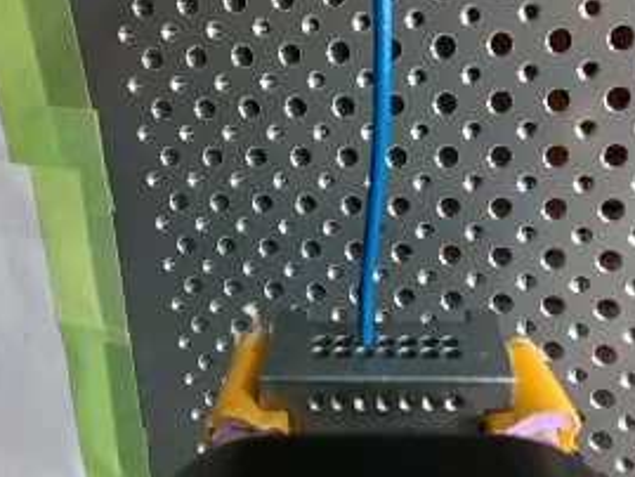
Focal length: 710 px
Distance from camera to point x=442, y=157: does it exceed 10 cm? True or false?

true

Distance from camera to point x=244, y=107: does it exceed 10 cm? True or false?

true

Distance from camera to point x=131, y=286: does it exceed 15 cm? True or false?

true

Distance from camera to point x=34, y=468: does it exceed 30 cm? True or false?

true

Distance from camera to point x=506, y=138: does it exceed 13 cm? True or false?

true

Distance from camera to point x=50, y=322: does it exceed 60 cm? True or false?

false

